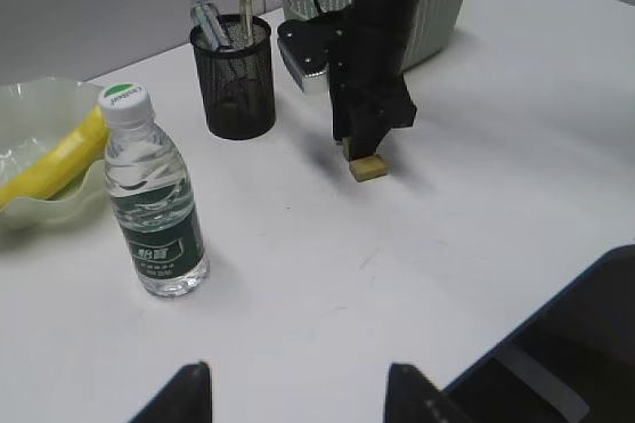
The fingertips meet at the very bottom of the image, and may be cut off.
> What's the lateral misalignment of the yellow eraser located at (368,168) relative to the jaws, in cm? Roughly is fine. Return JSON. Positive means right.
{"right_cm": 8}
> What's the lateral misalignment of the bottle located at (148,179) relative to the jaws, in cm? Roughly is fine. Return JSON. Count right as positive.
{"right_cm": -9}
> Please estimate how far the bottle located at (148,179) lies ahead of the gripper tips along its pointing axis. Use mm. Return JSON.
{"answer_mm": 261}
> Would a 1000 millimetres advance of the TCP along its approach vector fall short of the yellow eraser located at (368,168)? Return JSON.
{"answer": false}
